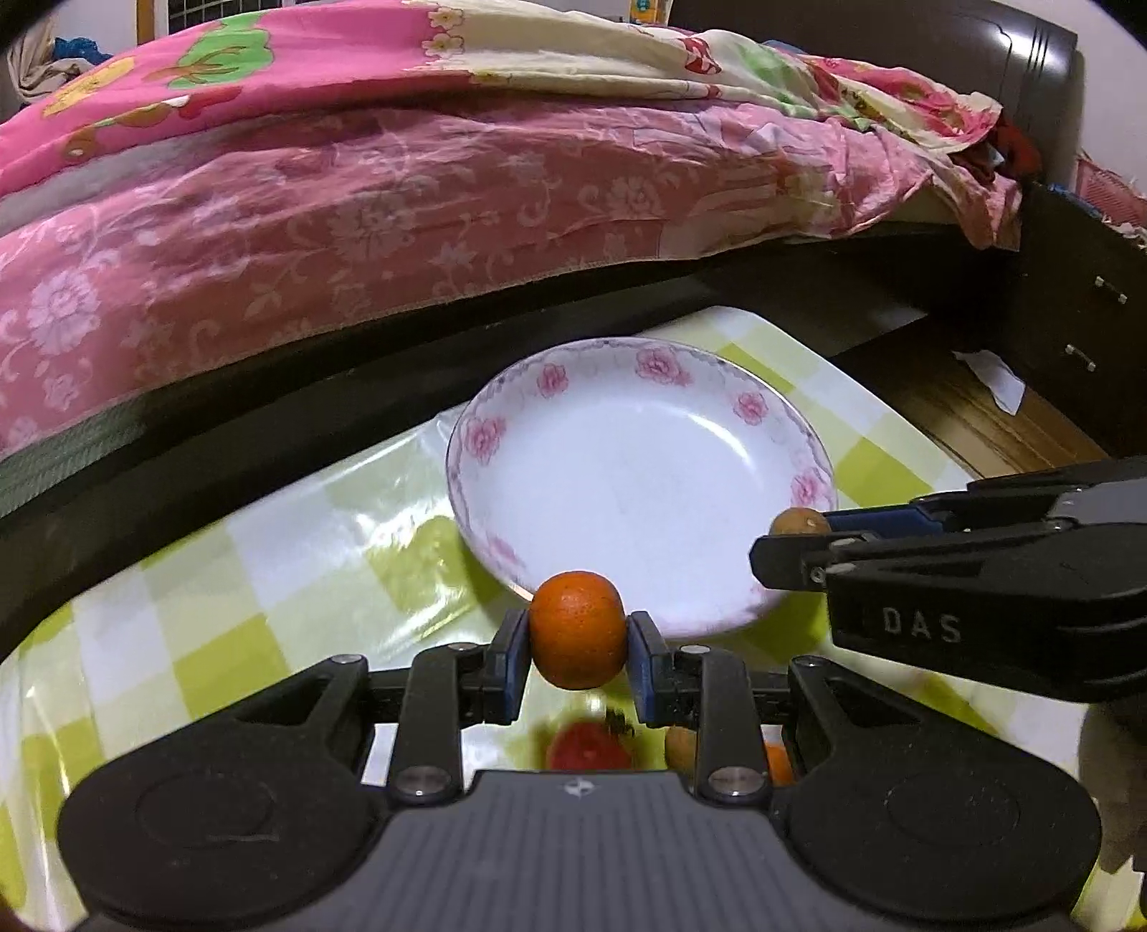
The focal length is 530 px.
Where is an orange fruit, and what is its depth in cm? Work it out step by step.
Location: (575, 609)
Edges: (571, 572), (584, 689)
Apparent span = √((584 - 571)² + (689 - 572)²) = 118 px
Physical span ≈ 3.2 cm
Depth = focal length × physical span / apparent span = 530 × 3.2 / 118 = 14.4 cm
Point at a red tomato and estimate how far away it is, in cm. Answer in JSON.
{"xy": [583, 745], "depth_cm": 16.9}
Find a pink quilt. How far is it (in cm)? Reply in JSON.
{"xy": [188, 244], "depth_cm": 17.8}
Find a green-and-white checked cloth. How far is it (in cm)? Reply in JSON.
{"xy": [352, 561], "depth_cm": 23.6}
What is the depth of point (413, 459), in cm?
27.2
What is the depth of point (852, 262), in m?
0.492
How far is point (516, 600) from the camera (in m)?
0.234
